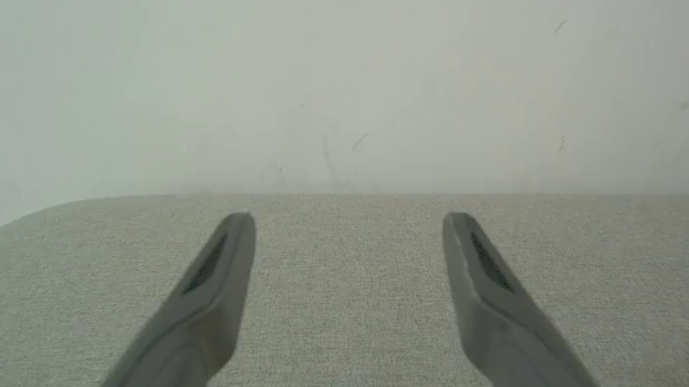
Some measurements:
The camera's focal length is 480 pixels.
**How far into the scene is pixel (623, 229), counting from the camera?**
0.335 m

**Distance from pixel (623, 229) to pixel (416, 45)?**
0.260 m

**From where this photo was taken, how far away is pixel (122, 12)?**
0.481 m

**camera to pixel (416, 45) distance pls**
0.477 m

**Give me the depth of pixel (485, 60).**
0.480 m

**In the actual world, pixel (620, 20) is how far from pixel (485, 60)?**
0.135 m

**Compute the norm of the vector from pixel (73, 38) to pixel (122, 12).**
0.065 m

